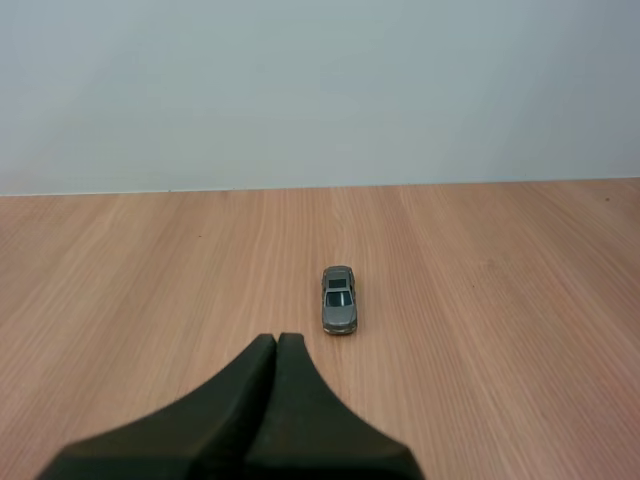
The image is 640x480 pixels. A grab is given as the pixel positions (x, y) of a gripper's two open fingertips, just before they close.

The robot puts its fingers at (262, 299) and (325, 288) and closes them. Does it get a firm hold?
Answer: No

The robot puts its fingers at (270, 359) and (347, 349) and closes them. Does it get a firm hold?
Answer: No

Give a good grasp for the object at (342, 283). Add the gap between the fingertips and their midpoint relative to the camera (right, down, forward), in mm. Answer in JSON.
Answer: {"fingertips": [[308, 305], [368, 304]], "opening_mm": 47, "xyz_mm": [13, 48, 306]}

